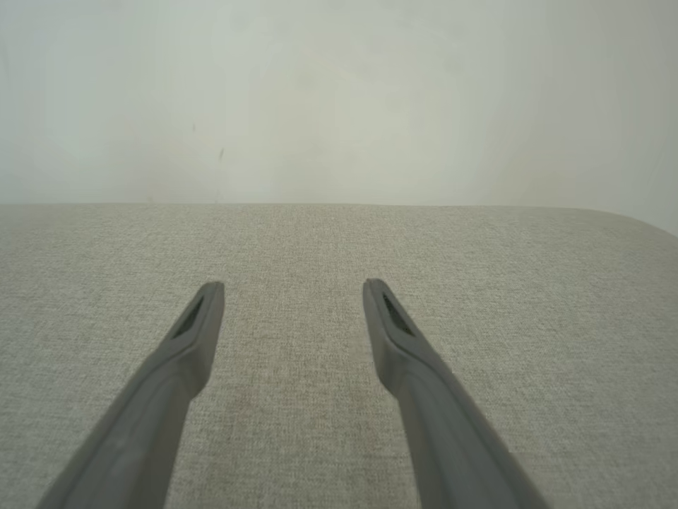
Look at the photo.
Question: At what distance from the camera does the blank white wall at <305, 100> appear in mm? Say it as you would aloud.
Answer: Four hundred fifty-one millimetres

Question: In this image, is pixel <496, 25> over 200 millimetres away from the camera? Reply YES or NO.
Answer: YES

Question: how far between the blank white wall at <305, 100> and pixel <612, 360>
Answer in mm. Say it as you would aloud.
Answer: Four hundred twelve millimetres

